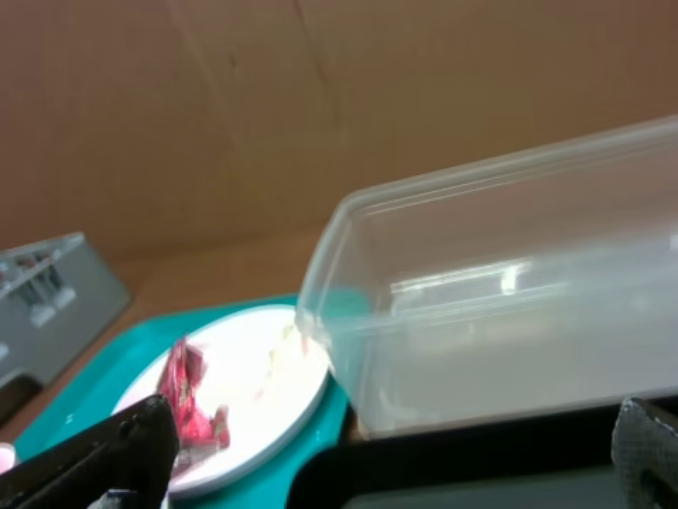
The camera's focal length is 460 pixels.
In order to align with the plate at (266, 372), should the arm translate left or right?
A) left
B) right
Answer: A
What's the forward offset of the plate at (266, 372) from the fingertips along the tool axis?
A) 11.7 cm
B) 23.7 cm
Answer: B
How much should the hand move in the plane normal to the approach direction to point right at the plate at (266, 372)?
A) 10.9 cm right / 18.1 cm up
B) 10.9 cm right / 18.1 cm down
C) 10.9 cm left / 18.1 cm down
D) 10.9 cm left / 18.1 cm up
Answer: C
